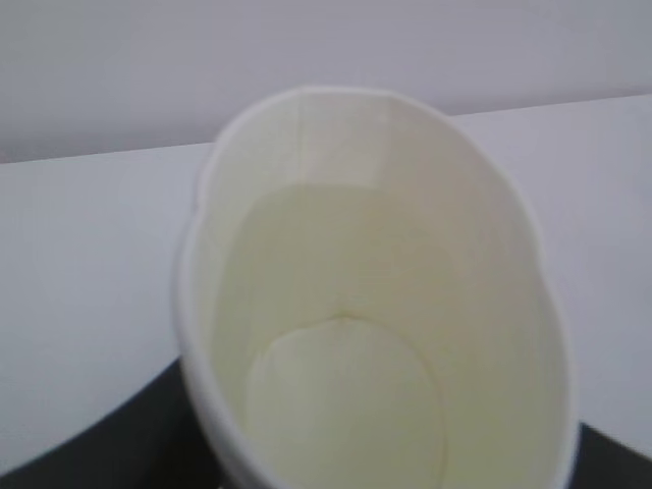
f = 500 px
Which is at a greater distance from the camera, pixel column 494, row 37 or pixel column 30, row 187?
pixel column 494, row 37

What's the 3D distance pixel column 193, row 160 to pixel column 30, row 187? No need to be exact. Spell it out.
ten centimetres

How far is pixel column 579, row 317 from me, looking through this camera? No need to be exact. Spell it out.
twenty-eight centimetres

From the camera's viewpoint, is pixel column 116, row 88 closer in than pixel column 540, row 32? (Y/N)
Y

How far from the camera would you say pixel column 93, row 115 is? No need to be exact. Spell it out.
thirty-four centimetres

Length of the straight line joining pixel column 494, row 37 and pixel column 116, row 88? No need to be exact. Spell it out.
thirty-one centimetres

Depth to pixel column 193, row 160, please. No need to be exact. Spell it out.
thirty-four centimetres

